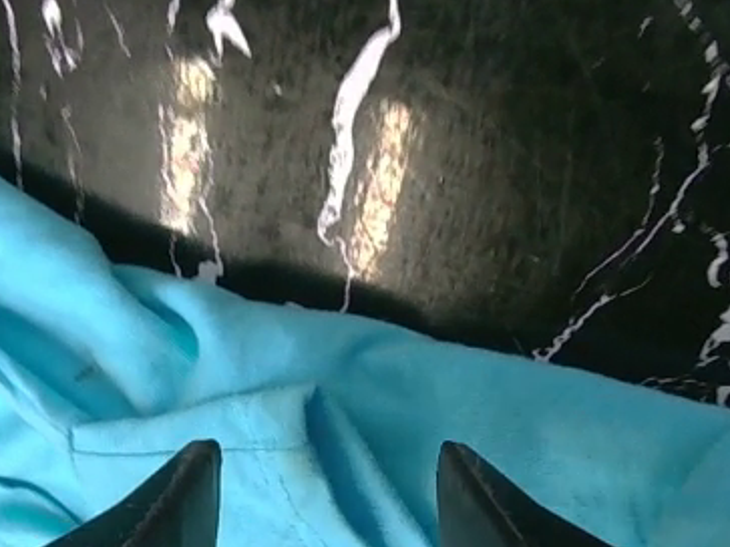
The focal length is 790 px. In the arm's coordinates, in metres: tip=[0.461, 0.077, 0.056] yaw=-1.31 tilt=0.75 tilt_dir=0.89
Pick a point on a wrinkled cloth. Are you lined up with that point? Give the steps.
Wrinkled cloth: pixel (328, 529)
Going straight down, the gripper lands at: (378, 418)
Offset right in the image ≈ -0.005 m
Offset up in the image ≈ -0.022 m
Image right, in the arm's axes = (cos(yaw), sin(yaw)) = (cos(-1.31), sin(-1.31)) = (0.258, -0.966)
Image up, in the arm's axes = (-sin(yaw), cos(yaw)) = (0.966, 0.258)
Move = offset right × image right + offset up × image up = -0.005 × (0.258, -0.966) + (-0.022) × (0.966, 0.258) = (-0.023, -0.001) m
Target = tip + move = (0.461, 0.077) + (-0.023, -0.001) = (0.438, 0.076) m
Length of the move = √((-0.023)² + (-0.001)²) = 0.023 m
Lined up (within 0.02 m)? 0.023 ≥ 0.02, so no
